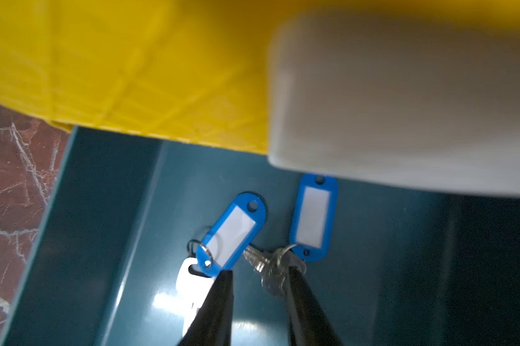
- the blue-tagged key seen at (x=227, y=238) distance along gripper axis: 0.030 metres
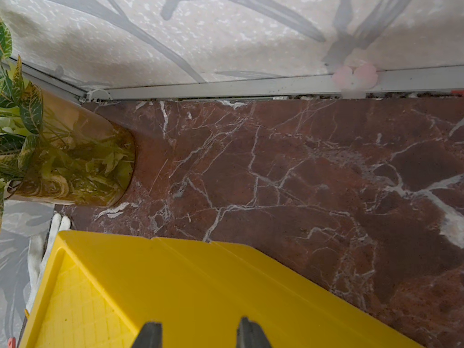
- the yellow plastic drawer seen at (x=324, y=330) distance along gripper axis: 0.065 metres
